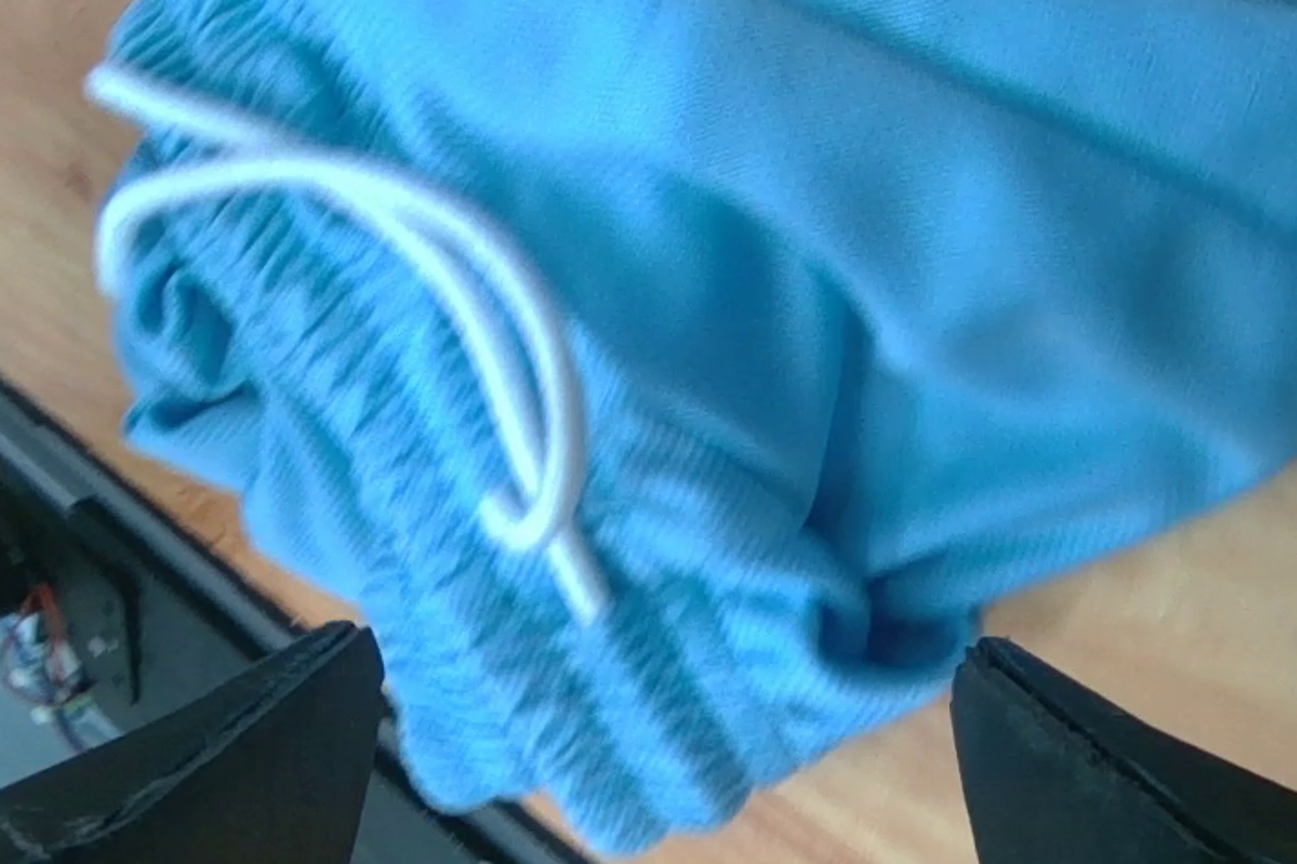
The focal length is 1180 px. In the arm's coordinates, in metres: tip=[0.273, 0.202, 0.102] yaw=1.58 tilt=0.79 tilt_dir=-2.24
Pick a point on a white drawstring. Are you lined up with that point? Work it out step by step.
White drawstring: pixel (435, 230)
Spot straight below the gripper: (904, 502)
Offset right in the image ~ -0.067 m
Offset up in the image ~ 0.044 m
Image right, in the arm's axes = (cos(yaw), sin(yaw)) = (cos(1.58), sin(1.58)) = (-0.009, 1.000)
Image up, in the arm's axes = (-sin(yaw), cos(yaw)) = (-1.000, -0.009)
Move = offset right * image right + offset up * image up = -0.067 * (-0.009, 1.000) + 0.044 * (-1.000, -0.009) = (-0.043, -0.067) m
New position = tip + move = (0.273, 0.202) + (-0.043, -0.067) = (0.230, 0.135) m
Distance to move = sqrt((-0.043)**2 + (-0.067)**2) = 0.080 m
Lined up (within 0.02 m)? 0.080 >= 0.02, so no
